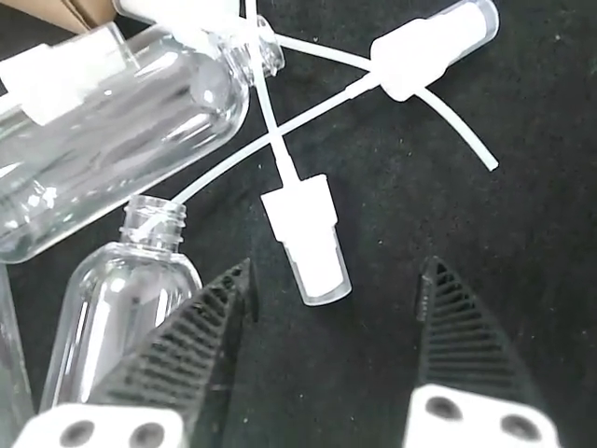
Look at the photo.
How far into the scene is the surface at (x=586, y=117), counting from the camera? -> 6.5 inches
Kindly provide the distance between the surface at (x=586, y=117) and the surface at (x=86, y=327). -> 7.6 inches
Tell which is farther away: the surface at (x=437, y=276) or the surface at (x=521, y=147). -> The surface at (x=521, y=147)
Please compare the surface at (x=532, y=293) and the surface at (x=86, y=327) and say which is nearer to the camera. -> The surface at (x=86, y=327)
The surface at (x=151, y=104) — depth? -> 5.6 inches
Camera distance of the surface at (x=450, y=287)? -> 4.6 inches
